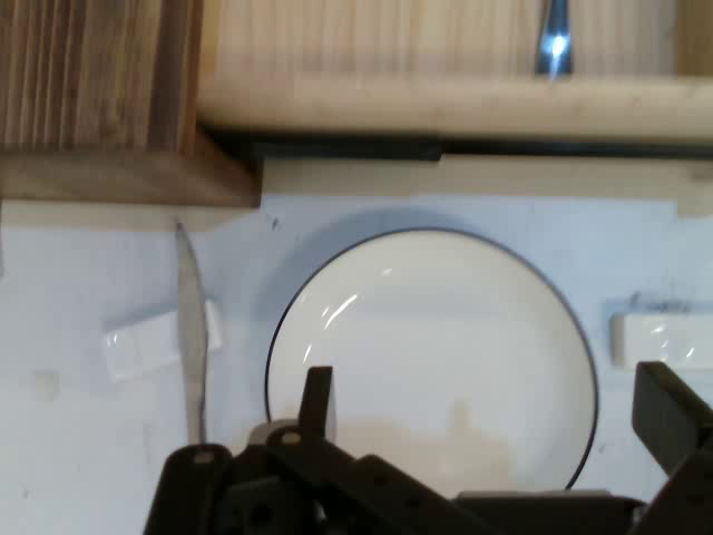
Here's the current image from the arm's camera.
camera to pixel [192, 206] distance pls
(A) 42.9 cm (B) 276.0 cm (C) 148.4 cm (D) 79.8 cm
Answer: (A) 42.9 cm
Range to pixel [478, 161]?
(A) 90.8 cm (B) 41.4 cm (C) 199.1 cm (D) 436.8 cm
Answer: (B) 41.4 cm
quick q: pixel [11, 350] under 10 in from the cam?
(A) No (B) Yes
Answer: (A) No
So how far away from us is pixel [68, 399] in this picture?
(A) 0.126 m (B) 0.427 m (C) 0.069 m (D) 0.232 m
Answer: (B) 0.427 m
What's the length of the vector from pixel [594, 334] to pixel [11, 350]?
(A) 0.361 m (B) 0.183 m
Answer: (A) 0.361 m
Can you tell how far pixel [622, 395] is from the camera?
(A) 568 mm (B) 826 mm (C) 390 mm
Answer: (C) 390 mm
